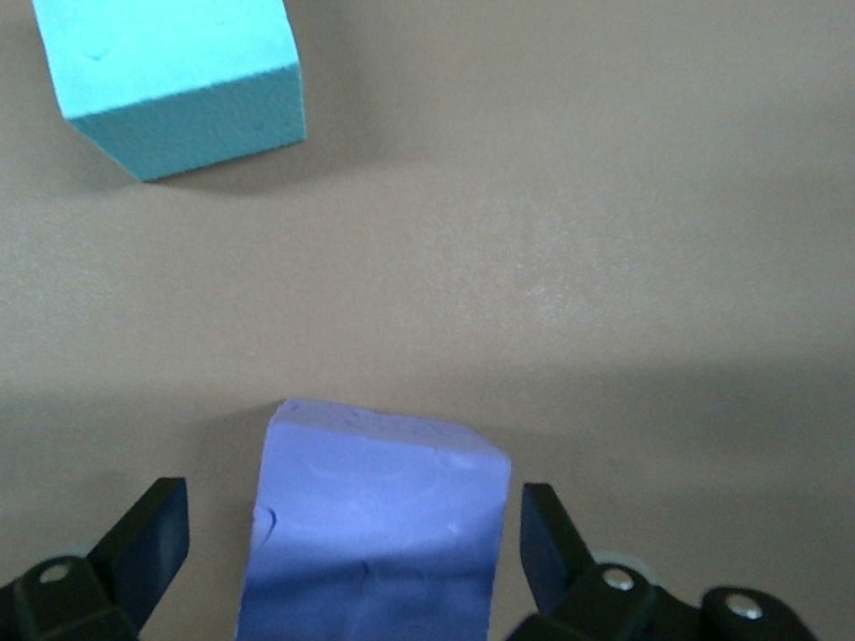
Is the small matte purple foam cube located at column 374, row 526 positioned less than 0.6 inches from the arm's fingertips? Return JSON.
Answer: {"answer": false}
